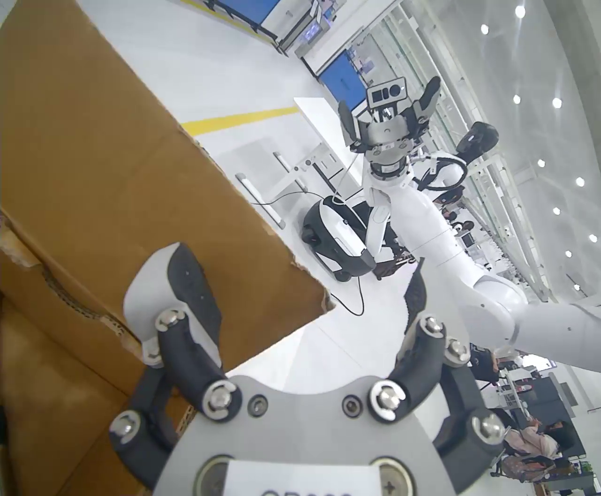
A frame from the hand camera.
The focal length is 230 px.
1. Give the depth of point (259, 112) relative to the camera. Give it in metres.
2.36
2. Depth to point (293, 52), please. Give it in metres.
4.85
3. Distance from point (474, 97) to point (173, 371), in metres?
7.30
